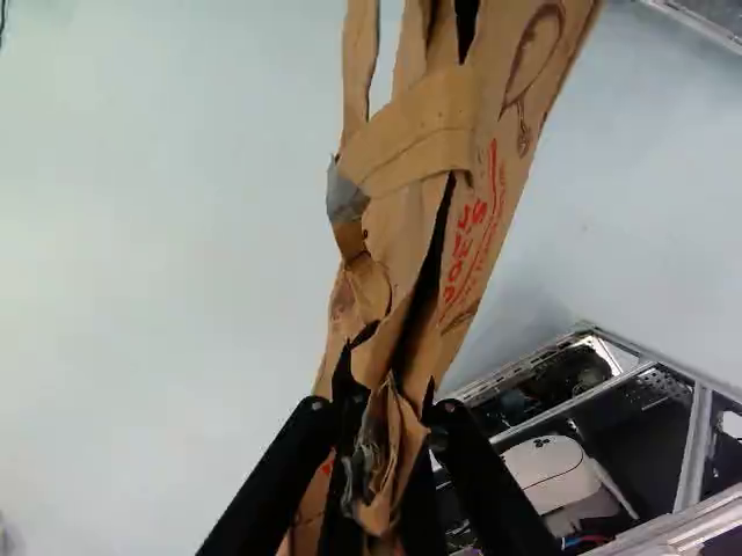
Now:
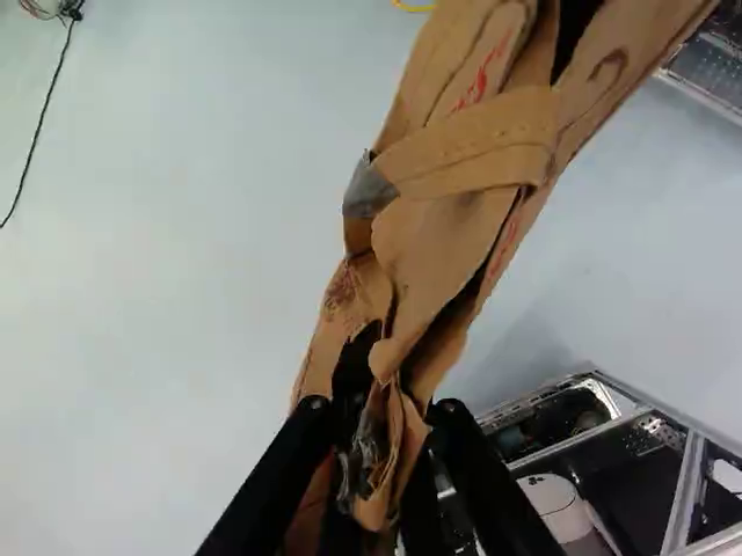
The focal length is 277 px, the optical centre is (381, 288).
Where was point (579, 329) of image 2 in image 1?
[576, 287]
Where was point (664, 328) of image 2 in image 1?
[663, 278]
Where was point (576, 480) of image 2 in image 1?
[582, 438]
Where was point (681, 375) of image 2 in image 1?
[679, 324]
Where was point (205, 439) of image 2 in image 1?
[214, 428]
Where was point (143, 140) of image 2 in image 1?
[99, 125]
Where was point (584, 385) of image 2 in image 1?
[584, 342]
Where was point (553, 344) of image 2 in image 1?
[551, 304]
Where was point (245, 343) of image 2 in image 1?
[239, 331]
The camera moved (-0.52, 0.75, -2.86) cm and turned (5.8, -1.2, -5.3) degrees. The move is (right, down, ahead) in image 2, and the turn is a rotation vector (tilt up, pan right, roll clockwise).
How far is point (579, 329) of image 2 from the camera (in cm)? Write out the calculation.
In image 1: (576, 287)
Lens distortion: small
Without the rotation = (576, 287) rotated by (-5.8, 1.2, 5.3) degrees = (584, 334)
Parallax in x = 584 − 579 = 5 px, too small to triangulate
Depth by eye ≈ 74.3 cm
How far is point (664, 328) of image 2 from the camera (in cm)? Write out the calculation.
In image 1: (663, 278)
Lens distortion: too large to triangulate
Depth by eye ≈ 69.8 cm
